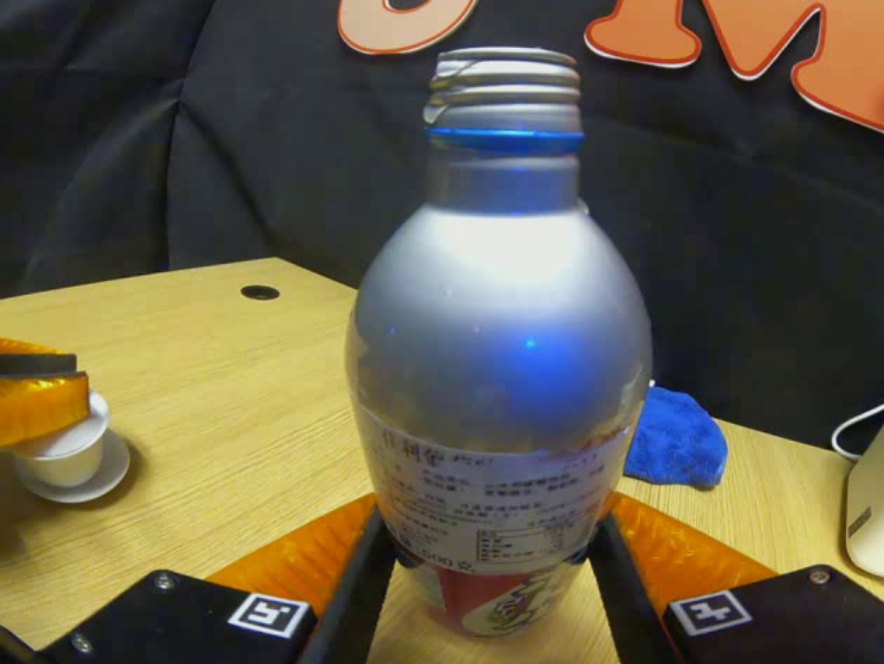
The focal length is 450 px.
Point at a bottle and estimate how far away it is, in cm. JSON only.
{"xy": [498, 334], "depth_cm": 6.8}
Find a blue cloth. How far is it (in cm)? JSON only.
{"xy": [679, 442], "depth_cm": 31.3}
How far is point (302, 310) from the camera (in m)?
0.473
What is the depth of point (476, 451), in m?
0.071
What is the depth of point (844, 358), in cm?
31.6
